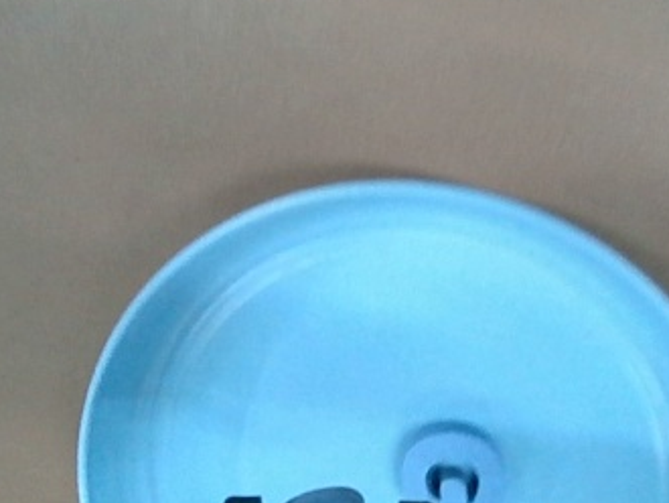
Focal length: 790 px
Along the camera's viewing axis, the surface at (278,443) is 9.1 inches out.
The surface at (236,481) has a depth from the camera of 9.2 inches.
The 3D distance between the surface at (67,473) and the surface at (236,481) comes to 2.6 inches.
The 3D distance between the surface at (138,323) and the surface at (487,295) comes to 3.7 inches.
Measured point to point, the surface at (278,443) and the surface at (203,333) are 1.6 inches apart.
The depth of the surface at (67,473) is 10.3 inches.
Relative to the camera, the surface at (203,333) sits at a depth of 8.8 inches.
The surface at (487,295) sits 8.1 inches from the camera.
